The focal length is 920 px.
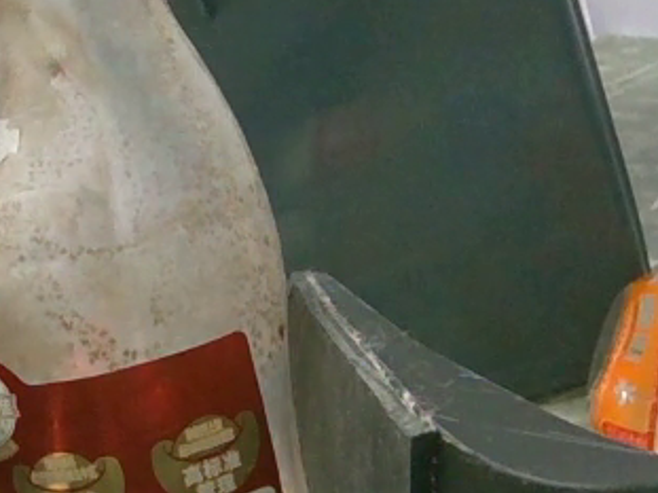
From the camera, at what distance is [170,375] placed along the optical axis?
0.116 meters

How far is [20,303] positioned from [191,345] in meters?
0.022

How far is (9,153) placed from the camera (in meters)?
0.114

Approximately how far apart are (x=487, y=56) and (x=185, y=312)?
0.358 m

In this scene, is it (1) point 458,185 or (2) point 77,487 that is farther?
(1) point 458,185

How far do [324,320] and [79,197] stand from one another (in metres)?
0.035

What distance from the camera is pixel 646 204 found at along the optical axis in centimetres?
70.6

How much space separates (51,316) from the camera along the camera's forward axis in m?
0.112

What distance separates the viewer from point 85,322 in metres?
0.113

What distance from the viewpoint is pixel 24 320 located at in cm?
11.2

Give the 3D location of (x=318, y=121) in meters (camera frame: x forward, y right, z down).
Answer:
(0.466, -0.007, -0.063)

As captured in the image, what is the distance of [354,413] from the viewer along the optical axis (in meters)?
0.106

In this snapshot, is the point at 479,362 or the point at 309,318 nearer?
the point at 309,318

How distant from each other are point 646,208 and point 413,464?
65.4cm

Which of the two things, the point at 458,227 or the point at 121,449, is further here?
the point at 458,227

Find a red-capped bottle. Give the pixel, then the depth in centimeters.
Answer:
[87,159], 11.4 centimeters

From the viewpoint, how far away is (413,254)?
20.11 inches

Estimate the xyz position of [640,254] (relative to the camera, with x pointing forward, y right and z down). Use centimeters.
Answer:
(52.9, 16.0, 0.3)
